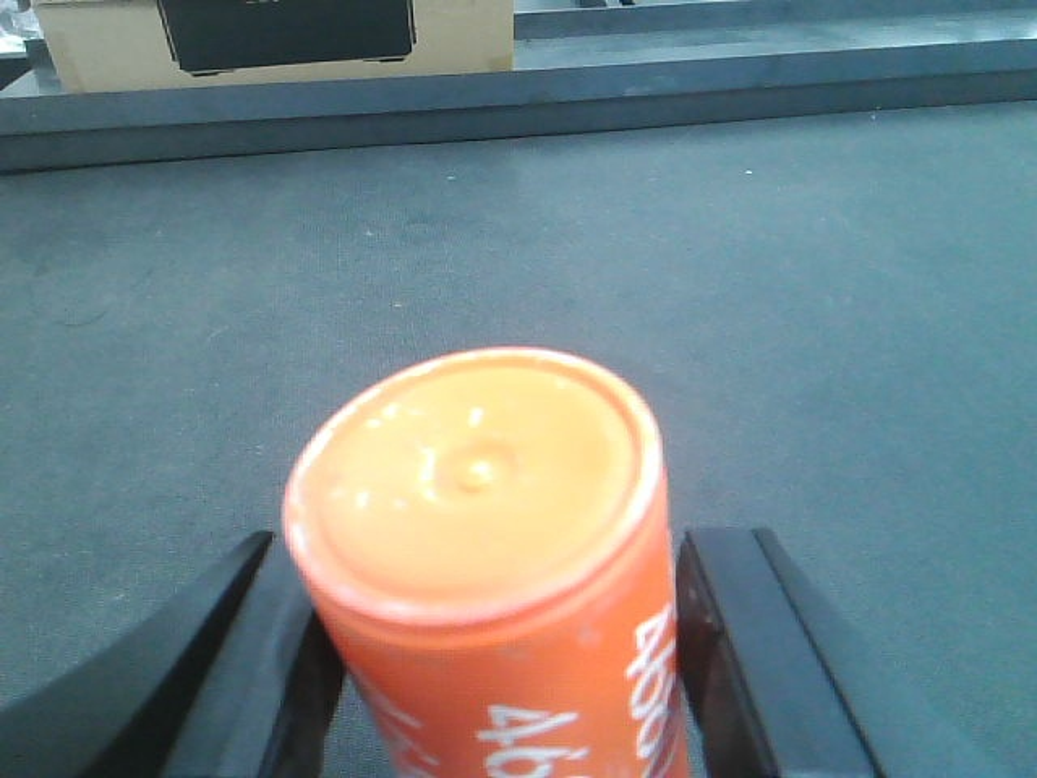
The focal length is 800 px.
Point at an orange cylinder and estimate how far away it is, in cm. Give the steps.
Position in the image: (477, 487)
Edge pixels: (304, 581), (672, 557)
Apparent span = sqrt((672 - 304)^2 + (581 - 557)^2) = 369 px
Physical span ≈ 4.6 cm
Distance = focal length * physical span / apparent span = 800 * 4.6 / 369 = 10.0 cm
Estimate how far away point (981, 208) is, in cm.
79.9
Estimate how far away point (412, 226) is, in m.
0.781
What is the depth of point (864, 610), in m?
0.470
